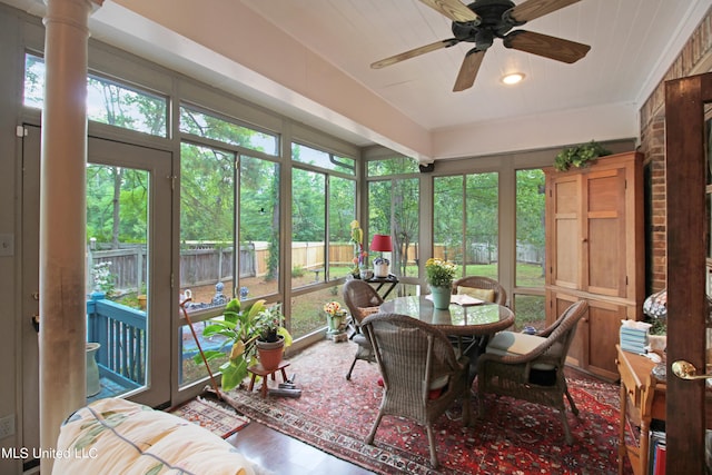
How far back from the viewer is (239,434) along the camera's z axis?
93.9 inches

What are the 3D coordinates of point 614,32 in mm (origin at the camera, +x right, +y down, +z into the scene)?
(1723, -1364, 2232)

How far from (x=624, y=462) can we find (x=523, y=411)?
68 centimetres

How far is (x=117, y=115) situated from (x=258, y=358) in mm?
2214

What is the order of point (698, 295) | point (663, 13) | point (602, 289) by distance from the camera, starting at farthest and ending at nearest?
point (602, 289) → point (663, 13) → point (698, 295)

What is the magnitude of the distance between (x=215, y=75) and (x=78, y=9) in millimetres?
1381

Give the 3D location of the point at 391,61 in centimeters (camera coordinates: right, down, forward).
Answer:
(20, -101, 192)

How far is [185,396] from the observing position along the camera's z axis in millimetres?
2812

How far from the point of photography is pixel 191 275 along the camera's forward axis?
2.93 m

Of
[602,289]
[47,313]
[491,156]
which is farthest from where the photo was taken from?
[491,156]

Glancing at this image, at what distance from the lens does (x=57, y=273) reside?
55.7 inches

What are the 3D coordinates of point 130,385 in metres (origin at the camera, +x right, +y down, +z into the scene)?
(-1.68, 1.11, 2.51)

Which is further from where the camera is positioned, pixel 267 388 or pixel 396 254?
pixel 396 254

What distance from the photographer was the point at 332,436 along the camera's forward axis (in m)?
2.33

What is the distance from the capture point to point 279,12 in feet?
6.65

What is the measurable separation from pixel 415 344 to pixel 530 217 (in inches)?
113

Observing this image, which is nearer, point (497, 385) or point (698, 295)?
point (698, 295)

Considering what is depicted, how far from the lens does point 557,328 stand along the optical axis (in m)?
2.30

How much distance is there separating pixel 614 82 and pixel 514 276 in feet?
7.35

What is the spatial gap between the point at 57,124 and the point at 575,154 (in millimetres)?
4036

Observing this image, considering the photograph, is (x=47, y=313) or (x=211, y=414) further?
(x=211, y=414)

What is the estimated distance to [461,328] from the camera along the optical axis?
237cm

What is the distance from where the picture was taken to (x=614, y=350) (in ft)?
10.5
